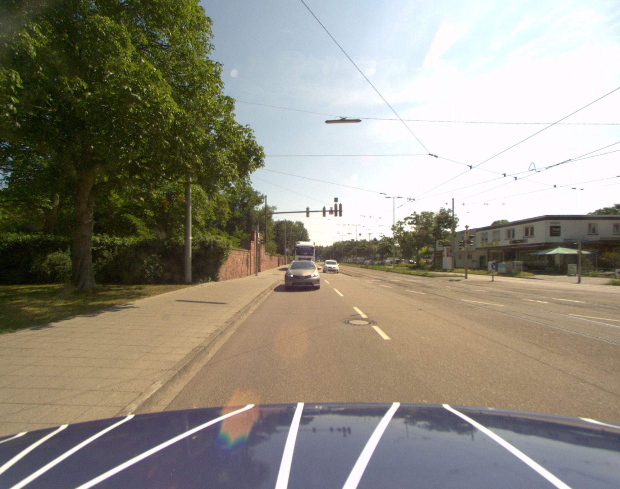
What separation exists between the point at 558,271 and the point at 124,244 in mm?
44517

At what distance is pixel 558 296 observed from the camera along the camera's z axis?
44.1 ft

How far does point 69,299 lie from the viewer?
29.2 feet

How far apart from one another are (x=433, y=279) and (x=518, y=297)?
11069mm

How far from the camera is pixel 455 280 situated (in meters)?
23.1

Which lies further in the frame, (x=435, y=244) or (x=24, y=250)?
(x=435, y=244)

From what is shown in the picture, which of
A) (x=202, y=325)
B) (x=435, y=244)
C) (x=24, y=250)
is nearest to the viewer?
(x=202, y=325)

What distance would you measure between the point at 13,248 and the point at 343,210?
20205mm

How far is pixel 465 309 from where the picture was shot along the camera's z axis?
966cm

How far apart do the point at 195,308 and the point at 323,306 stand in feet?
13.8

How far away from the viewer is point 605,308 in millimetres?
10152

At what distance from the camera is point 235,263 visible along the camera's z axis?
18.8m

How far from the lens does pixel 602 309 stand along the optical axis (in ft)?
32.6

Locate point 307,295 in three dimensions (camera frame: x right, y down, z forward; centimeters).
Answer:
(-12, 231, 1261)

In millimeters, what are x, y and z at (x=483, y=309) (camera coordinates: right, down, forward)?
(5933, 2242, 9755)

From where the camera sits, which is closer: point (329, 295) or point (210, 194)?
point (210, 194)

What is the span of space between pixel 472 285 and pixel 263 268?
19.2 metres

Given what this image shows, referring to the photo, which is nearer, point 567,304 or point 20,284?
point 567,304

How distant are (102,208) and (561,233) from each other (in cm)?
4974

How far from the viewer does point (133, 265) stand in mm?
13084

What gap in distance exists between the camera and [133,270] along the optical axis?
498 inches

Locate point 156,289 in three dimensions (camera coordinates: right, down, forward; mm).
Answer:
(-6861, 2012, 12284)

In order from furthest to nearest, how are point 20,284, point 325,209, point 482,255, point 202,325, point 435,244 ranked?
point 435,244, point 482,255, point 325,209, point 20,284, point 202,325
